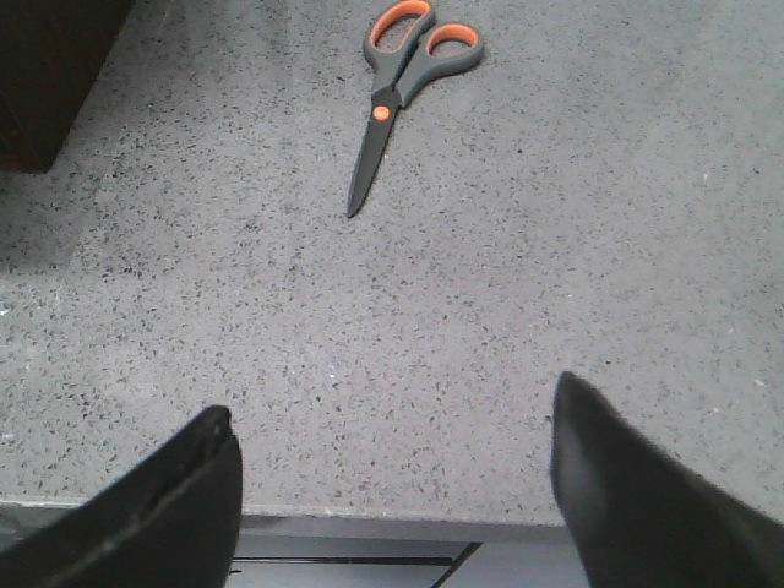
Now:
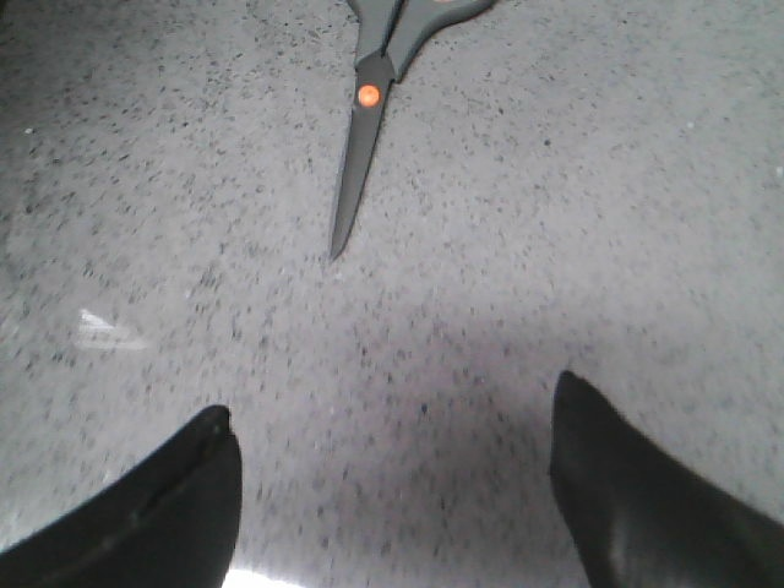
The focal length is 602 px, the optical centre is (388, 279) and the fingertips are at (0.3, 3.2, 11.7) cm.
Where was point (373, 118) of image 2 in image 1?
[384, 128]
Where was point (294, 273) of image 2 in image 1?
[319, 225]
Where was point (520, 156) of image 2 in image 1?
[498, 158]
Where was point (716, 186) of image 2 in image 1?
[655, 184]
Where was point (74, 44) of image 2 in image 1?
[159, 77]
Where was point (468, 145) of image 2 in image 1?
[458, 150]
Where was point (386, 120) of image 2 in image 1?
[394, 132]
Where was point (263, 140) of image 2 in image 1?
[299, 140]
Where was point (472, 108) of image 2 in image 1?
[461, 128]
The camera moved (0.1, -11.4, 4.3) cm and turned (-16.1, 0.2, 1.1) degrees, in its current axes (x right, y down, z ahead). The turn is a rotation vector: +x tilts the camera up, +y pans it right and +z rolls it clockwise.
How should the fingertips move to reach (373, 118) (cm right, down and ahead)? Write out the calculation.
Match in image 1: (384, 128)
Lens distortion: small
Without the rotation = (384, 128) rotated by (16.1, -0.2, -1.1) degrees = (376, -71)
Disparity in y = -71 - 118 = -189 px
Pixels from centre = -71 - 279 = -350 px
Depth = (focal length · move down - pixels from centre · move ahead) / disparity = (602 · (-11.4) - (-350) · 4.3) / (-189) = (-6862.8 - (-1505)) / (-189) = -5357.8 / (-189) = 28.3 cm
Right of the camera = (x - centre x) · depth / focal length = (373 - 388) · 28.3 / 602 = -0.7 cm
Down from the camera = (y - centre y) · depth / focal length = (118 - 279) · 28.3 / 602 = -7.6 cm
Offset = (right, down, depth) - fingertips = (-0.7, -7.6, 28.3) - (0.3, 3.2, 11.7) = (-1.0, -10.8, 16.6) cm
Is that point where the fingertips would close? no
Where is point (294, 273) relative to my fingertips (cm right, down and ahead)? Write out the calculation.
Match in image 1: (319, 225)
Lens distortion: small
Without the rotation = (319, 225) rotated by (16.1, -0.2, -1.1) degrees = (309, 47)
Disparity in y = 47 - 273 = -226 px
Pixels from centre = 47 - 279 = -232 px
Depth = (focal length · move down - pixels from centre · move ahead) / disparity = (602 · (-11.4) - (-232) · 4.3) / (-226) = (-6862.8 - (-997.6)) / (-226) = -5865.2 / (-226) = 26.0 cm
Right of the camera = (x - centre x) · depth / focal length = (294 - 388) · 26.0 / 602 = -4.1 cm
Down from the camera = (y - centre y) · depth / focal length = (273 - 279) · 26.0 / 602 = -0.3 cm
Offset = (right, down, depth) - fingertips = (-4.1, -0.3, 26.0) - (0.3, 3.2, 11.7) = (-4.4, -3.5, 14.3) cm
Is that point where the fingertips would close? no
